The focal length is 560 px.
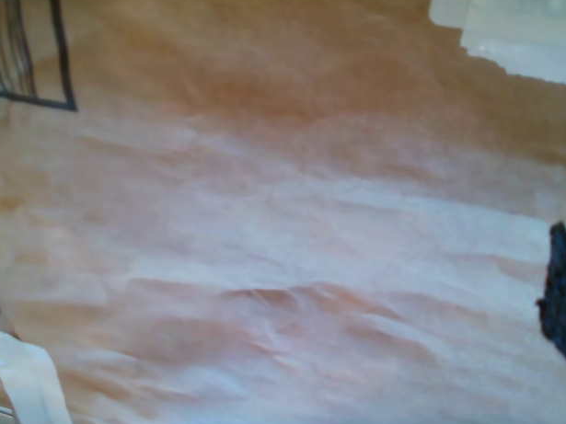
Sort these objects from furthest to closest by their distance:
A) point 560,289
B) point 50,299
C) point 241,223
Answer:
point 50,299
point 241,223
point 560,289

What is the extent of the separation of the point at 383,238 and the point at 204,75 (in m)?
0.078

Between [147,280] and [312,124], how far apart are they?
12.2 centimetres

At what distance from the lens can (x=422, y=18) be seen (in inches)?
5.37

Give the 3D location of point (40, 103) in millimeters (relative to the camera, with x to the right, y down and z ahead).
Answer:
(-80, -36, 185)

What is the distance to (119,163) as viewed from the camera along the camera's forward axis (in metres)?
0.194

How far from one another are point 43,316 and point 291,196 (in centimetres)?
17.6

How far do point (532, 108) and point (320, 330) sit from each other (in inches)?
4.87

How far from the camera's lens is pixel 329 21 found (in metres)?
0.143

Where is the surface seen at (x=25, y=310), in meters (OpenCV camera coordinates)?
(-0.134, 0.051, 0.292)

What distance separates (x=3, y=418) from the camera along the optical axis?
15.16 inches

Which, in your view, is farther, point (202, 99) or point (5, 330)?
point (5, 330)

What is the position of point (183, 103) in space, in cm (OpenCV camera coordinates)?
(-3.0, -3.3, 17.0)

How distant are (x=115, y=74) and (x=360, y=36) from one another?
75 mm

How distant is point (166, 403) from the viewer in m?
0.305

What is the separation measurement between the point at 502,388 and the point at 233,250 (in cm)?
11.7

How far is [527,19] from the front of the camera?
0.428 feet

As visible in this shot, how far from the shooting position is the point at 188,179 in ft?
0.625

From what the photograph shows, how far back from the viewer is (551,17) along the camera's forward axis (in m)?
0.129

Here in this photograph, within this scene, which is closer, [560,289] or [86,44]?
[560,289]

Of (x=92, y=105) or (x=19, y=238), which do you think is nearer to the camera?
(x=92, y=105)

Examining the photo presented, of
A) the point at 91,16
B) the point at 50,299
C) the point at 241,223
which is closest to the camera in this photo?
the point at 91,16

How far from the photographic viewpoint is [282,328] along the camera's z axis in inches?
9.33
